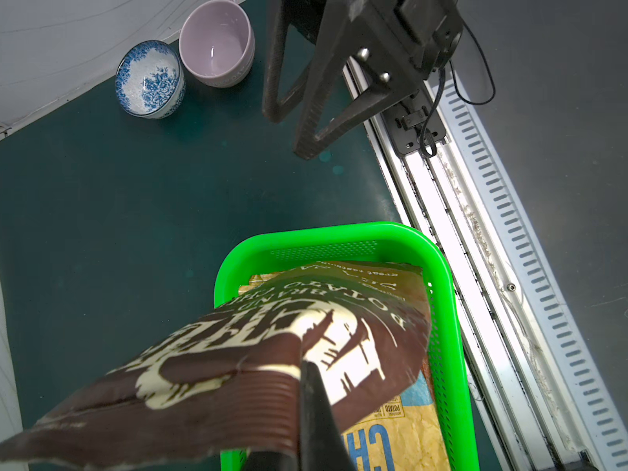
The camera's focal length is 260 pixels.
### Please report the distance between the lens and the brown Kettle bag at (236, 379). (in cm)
It's about 7.7 centimeters away.

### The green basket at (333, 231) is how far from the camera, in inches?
The camera is 11.9 inches from the green basket at (333, 231).

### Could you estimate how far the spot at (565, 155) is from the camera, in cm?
It's about 36.5 centimeters away.

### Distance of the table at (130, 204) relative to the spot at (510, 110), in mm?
Straight line: 596 millimeters.

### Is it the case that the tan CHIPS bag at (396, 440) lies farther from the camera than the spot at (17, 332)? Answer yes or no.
no

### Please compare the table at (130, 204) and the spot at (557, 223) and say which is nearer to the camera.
The spot at (557, 223) is nearer the lens.

